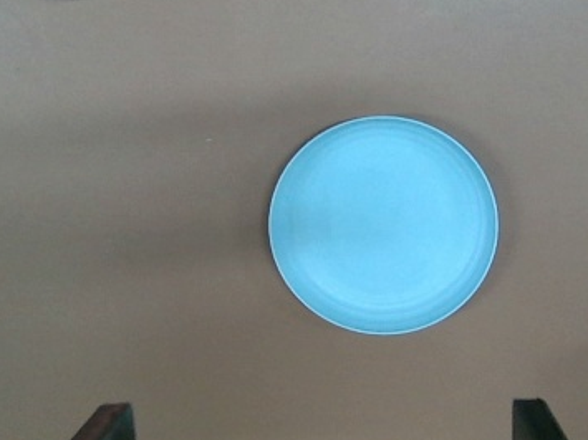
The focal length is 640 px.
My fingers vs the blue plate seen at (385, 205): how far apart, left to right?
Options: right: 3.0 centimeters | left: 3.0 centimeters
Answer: right: 3.0 centimeters
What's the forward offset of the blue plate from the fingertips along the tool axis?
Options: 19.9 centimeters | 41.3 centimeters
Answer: 41.3 centimeters
